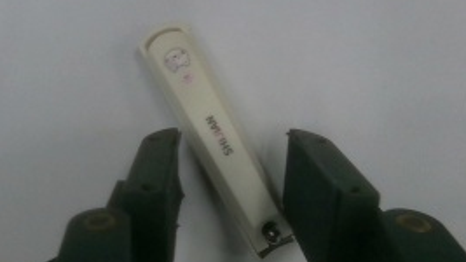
Input: How wide is the white slim nail clipper at (177, 62) from the gripper's point of view?
Output: ~0.6 inches
Input: So how long's the white slim nail clipper at (177, 62)?
Output: ~2.8 inches
